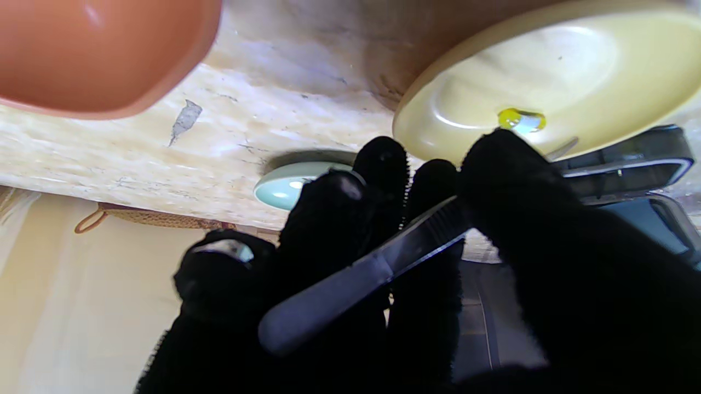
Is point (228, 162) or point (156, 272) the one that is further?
point (156, 272)

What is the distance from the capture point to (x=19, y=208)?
0.988 feet

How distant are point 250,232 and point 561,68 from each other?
0.44 m

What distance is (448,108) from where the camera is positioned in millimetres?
132

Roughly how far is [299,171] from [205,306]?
0.13 metres

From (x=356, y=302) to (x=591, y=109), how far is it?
0.427 feet

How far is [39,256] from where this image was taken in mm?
299

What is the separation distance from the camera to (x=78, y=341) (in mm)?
300

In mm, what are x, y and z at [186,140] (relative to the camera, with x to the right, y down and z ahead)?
(-96, -35, 191)

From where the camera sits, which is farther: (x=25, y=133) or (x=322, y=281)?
(x=25, y=133)

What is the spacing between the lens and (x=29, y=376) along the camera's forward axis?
264 mm

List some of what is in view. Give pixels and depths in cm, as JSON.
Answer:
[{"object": "red-orange dish", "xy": [99, 49], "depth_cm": 8.3}, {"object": "yellow dish", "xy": [548, 71], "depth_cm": 11.0}]

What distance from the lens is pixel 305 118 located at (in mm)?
159

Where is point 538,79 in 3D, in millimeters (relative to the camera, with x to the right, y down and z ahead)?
(78, -45, 115)

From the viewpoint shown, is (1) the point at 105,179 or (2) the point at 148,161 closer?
(2) the point at 148,161

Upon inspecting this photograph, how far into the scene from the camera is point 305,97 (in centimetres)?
14.0

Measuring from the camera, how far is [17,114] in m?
0.16

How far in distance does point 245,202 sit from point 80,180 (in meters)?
0.15
